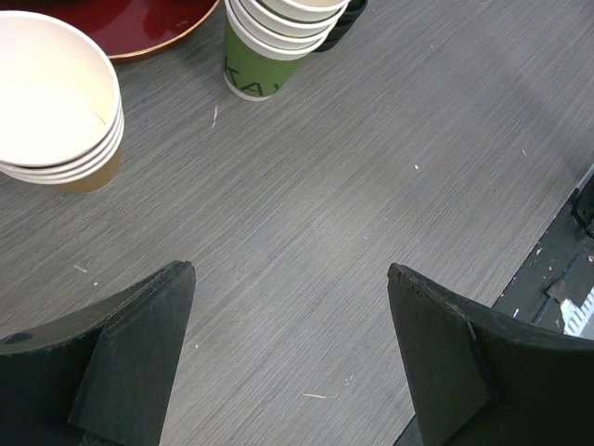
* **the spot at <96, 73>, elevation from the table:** 11.3 cm
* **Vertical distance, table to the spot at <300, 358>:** 0.0 cm
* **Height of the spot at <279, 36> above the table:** 12.8 cm
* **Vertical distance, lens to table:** 35.1 cm
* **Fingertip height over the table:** 20.8 cm
